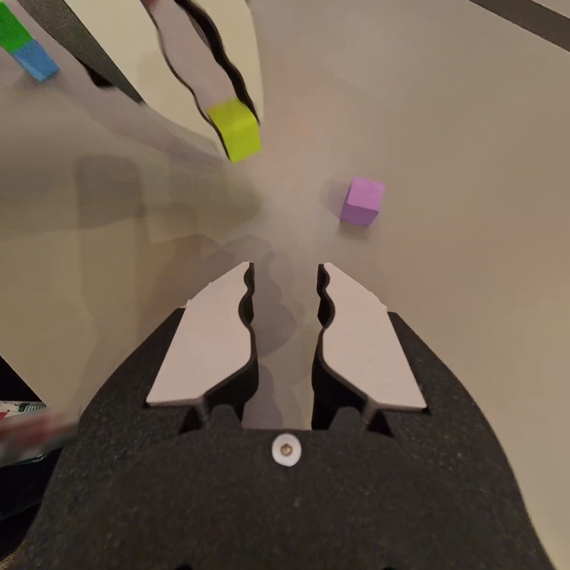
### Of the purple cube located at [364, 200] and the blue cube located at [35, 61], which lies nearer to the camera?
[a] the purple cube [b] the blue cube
[a] the purple cube

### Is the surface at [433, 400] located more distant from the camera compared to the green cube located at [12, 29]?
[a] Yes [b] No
[b] No

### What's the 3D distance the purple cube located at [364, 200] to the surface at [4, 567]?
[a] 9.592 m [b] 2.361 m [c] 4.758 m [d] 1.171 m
[d] 1.171 m

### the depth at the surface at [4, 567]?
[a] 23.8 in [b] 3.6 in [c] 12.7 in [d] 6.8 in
[a] 23.8 in

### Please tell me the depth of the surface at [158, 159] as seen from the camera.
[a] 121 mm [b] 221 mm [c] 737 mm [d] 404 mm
[b] 221 mm

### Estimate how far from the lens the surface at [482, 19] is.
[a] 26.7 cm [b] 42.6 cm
[a] 26.7 cm

